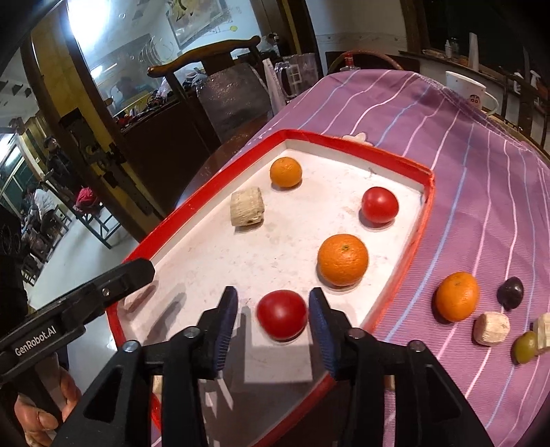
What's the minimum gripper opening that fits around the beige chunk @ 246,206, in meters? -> about 0.031 meters
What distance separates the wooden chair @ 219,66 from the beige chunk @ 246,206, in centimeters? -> about 63.9 centimeters
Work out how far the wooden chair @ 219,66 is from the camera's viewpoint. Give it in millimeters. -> about 508 millimeters
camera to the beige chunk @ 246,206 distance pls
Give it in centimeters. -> about 18.5 centimeters
